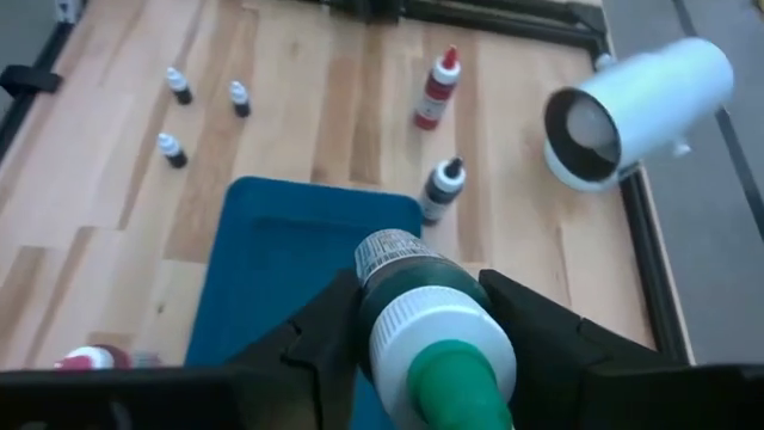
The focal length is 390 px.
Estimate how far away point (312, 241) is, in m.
0.422
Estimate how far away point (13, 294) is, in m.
0.358
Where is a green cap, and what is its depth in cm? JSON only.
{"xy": [457, 398], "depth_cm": 6.0}
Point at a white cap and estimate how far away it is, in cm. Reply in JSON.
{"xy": [433, 314], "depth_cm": 7.3}
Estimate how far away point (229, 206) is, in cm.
35.7
